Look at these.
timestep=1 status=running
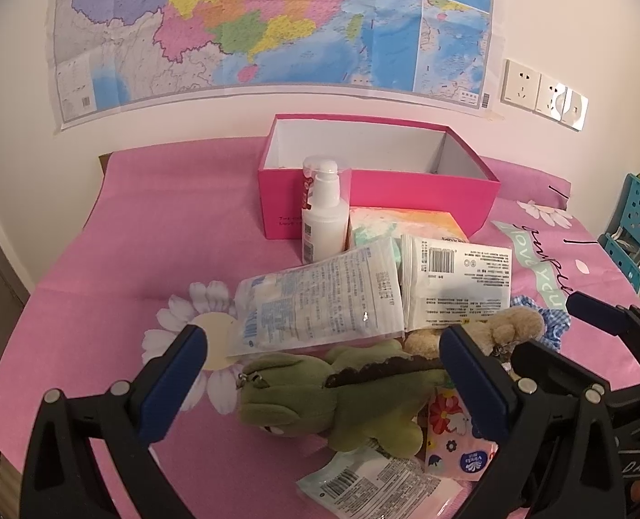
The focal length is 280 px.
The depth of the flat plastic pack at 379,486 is 13 cm.
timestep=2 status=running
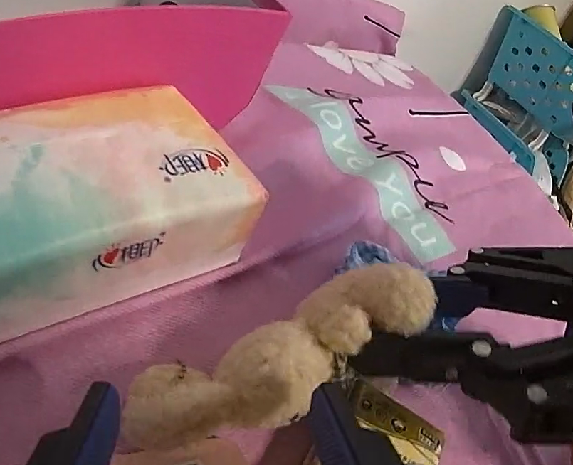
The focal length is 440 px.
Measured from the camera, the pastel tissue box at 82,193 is 14 cm away.
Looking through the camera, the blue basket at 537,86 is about 71 cm away.
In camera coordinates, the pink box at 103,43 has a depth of 17 cm.
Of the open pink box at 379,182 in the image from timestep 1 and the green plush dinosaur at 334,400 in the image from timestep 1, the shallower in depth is the green plush dinosaur.
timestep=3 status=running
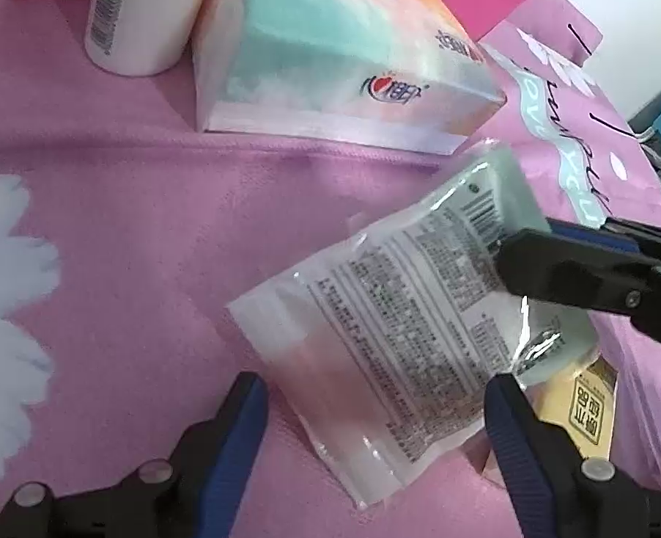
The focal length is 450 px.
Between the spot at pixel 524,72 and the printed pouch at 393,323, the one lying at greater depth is the spot at pixel 524,72.
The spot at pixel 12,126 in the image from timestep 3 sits 12 cm from the camera.
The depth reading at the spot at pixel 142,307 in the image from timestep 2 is 18 cm.
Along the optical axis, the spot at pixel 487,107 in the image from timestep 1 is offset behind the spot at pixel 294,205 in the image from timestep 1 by 9 cm.
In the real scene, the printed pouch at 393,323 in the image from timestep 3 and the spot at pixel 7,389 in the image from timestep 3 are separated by 11 cm, point to point.
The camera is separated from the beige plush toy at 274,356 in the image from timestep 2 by 13 cm.
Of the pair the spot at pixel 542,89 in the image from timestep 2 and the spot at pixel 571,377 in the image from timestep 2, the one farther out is the spot at pixel 542,89 in the image from timestep 2.
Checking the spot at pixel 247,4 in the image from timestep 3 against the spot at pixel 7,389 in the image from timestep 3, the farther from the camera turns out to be the spot at pixel 247,4 in the image from timestep 3.
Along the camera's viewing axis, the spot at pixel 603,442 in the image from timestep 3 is 15 cm out.
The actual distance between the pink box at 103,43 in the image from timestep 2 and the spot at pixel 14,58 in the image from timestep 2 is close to 4 cm.
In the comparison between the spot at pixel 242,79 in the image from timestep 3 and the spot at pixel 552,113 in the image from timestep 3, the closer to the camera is the spot at pixel 242,79 in the image from timestep 3.
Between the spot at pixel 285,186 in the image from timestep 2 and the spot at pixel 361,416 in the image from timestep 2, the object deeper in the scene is the spot at pixel 285,186 in the image from timestep 2.
